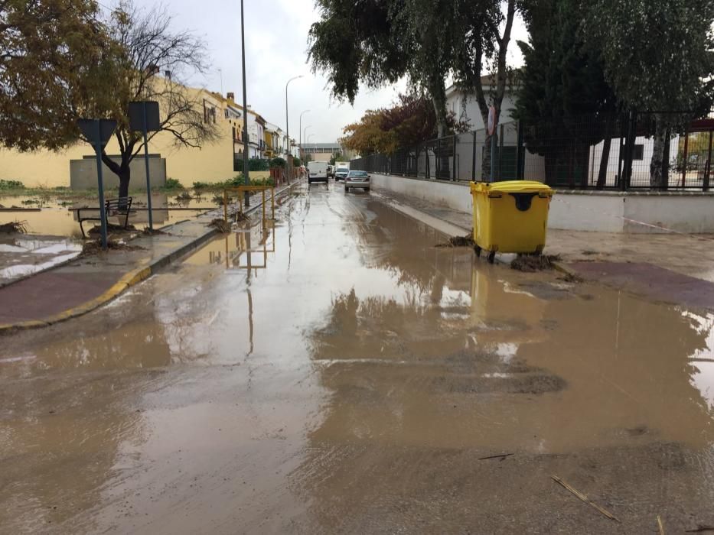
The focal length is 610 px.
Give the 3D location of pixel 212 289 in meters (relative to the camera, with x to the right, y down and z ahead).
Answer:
(-2.12, 0.32, 8.91)

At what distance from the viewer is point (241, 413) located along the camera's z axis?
4441 millimetres

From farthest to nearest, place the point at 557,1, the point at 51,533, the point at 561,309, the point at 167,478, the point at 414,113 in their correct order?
the point at 414,113 → the point at 557,1 → the point at 561,309 → the point at 167,478 → the point at 51,533

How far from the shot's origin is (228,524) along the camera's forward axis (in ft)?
10.1

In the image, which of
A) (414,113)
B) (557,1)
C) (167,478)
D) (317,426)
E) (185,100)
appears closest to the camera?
(167,478)

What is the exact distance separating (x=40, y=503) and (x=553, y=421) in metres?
3.26

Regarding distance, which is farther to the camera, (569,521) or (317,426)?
(317,426)

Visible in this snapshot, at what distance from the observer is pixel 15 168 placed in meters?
44.7

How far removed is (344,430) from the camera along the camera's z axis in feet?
13.6

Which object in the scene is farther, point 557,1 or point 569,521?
point 557,1

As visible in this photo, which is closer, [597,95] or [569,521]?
[569,521]

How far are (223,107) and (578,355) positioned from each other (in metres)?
60.8

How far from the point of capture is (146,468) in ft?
12.0

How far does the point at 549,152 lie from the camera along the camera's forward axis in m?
16.5

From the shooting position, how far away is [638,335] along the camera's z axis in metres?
6.44

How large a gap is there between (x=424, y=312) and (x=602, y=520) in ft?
14.6

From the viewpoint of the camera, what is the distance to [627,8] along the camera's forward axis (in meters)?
14.8

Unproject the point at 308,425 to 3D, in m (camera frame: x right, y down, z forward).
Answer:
(-0.34, 1.10, 4.23)

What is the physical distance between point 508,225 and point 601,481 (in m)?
7.29

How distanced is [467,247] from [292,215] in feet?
33.3

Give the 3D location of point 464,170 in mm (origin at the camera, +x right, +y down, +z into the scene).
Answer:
(4043, -3656, 22781)

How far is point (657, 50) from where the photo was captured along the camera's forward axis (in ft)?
50.5

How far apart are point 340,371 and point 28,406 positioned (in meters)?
2.46
